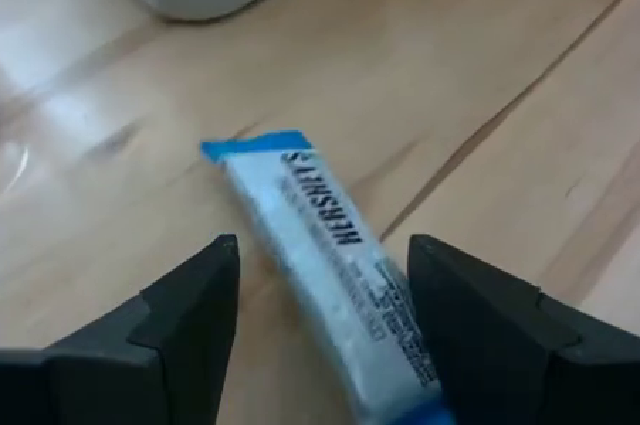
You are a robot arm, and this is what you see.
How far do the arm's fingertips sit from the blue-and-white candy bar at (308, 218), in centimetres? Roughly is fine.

1

